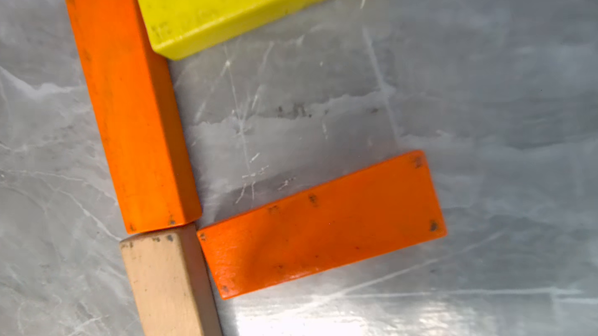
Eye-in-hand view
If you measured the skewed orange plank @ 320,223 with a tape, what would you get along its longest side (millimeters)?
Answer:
90
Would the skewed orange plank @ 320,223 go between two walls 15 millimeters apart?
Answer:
No.
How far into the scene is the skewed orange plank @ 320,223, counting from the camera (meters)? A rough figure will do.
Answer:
0.10
